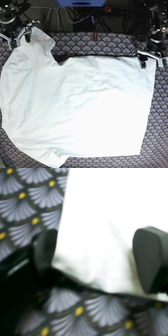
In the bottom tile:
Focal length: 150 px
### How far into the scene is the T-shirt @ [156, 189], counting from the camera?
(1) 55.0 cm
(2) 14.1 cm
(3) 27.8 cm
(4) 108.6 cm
2

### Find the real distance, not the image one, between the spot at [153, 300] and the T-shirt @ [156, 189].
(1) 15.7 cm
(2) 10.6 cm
2

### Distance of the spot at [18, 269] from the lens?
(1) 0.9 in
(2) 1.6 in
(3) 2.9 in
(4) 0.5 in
3

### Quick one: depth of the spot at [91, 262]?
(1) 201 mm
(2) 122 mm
2

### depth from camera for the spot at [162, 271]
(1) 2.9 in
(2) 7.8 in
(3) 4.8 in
1

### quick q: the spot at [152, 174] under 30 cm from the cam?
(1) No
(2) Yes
2

